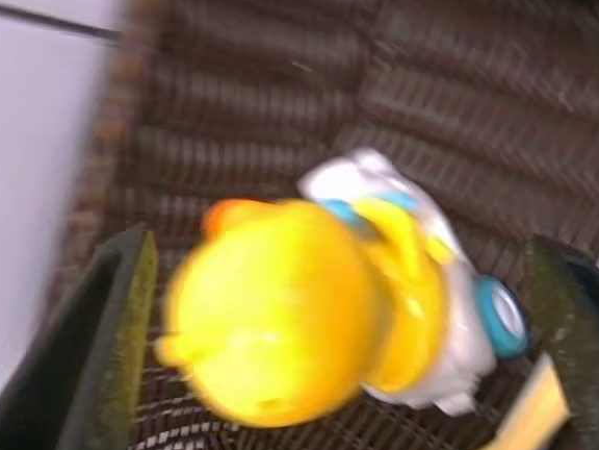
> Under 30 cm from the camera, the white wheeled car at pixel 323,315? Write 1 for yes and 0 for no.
1
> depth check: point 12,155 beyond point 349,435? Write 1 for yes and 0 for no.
0
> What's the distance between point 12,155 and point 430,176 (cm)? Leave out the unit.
14.8
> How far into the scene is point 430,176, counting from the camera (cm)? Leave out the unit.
25.9
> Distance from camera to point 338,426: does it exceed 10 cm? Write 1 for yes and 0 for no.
1
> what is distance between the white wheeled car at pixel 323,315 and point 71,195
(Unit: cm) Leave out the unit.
11.6
